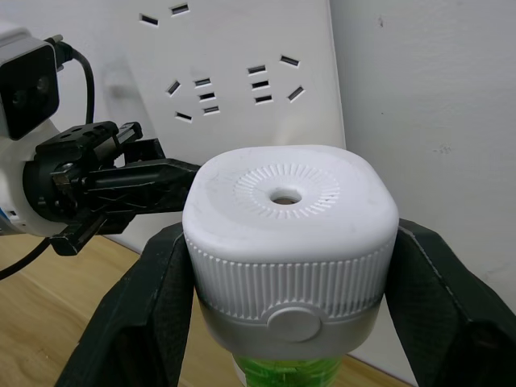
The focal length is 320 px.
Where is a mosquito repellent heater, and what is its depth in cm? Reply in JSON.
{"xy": [291, 226], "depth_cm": 7.4}
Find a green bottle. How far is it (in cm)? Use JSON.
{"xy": [319, 372], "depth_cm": 9.5}
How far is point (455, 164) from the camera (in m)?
0.157
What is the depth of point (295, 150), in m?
0.108
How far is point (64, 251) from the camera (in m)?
0.164
